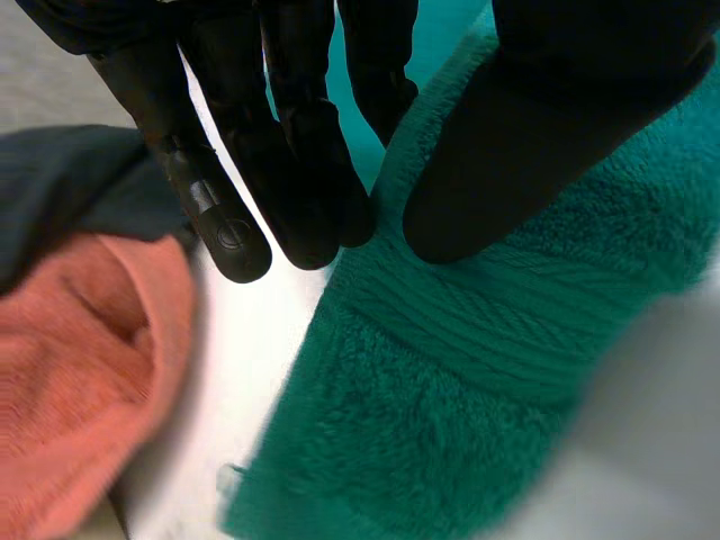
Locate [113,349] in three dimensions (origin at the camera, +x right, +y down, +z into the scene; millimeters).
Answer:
(-158, 48, 280)

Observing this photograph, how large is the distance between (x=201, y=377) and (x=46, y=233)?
0.131 m

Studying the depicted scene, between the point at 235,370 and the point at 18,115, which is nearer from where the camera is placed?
the point at 235,370

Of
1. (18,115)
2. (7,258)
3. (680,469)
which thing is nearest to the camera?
(680,469)

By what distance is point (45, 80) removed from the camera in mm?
585

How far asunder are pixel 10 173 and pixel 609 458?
370mm

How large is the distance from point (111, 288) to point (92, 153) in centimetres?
9.0

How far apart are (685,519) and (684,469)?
17 millimetres

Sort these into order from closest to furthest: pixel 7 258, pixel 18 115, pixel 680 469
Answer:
1. pixel 680 469
2. pixel 7 258
3. pixel 18 115

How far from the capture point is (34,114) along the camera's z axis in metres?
0.588

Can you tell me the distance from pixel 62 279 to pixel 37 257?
0.069 feet

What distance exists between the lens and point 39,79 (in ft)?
1.908

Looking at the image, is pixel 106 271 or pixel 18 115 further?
pixel 18 115

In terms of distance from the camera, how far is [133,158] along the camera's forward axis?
303 millimetres

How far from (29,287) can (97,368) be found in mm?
62

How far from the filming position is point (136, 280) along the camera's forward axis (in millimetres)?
273

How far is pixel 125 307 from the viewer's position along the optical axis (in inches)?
11.24

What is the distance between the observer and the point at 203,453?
253 millimetres

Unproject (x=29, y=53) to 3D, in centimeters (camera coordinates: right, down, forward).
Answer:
(-43.0, -28.6, 56.9)

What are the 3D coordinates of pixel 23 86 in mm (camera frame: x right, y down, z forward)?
(-443, -246, 574)

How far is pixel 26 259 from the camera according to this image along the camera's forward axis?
26.4cm

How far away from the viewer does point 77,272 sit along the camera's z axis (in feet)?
0.898

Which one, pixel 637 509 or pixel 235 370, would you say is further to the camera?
pixel 235 370
